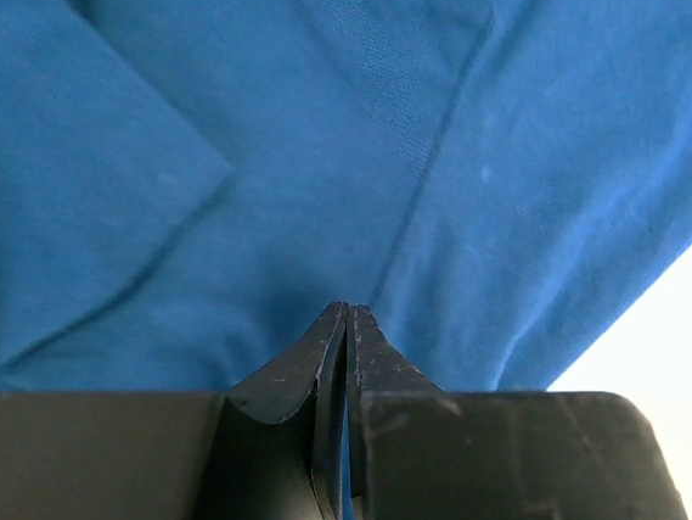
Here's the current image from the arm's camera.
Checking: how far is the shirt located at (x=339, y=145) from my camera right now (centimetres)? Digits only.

14.8

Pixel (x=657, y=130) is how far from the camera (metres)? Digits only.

0.151

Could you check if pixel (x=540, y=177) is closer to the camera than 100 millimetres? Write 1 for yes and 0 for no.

0

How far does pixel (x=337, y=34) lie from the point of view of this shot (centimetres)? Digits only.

14.0

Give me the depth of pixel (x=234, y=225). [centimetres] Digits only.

15.4

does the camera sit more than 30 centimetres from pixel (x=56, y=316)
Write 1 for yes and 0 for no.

0

